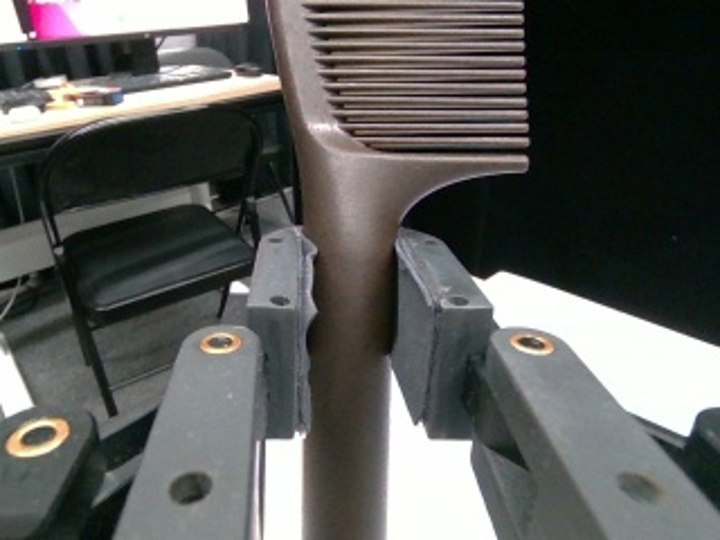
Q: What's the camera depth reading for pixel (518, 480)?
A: Approximately 70 millimetres.
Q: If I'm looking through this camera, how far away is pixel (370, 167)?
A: Approximately 96 millimetres.
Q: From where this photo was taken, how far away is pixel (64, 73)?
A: Approximately 1572 millimetres.
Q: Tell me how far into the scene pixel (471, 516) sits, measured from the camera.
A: Approximately 305 millimetres.
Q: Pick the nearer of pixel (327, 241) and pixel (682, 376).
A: Pixel (327, 241).
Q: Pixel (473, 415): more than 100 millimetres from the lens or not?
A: No.
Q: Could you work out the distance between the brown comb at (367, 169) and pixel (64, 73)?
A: Approximately 1905 millimetres.
